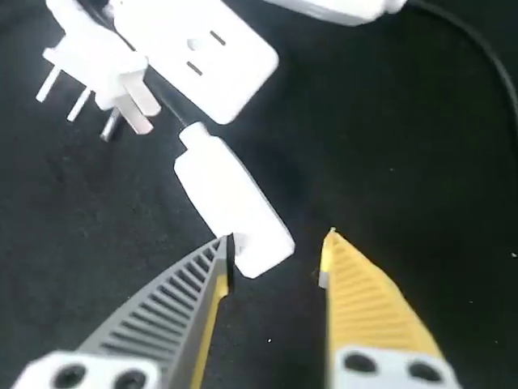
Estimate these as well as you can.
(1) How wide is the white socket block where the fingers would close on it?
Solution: Approx. 2.3 cm
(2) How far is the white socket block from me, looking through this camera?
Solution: Approx. 12.2 cm
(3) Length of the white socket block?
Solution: Approx. 5.6 cm
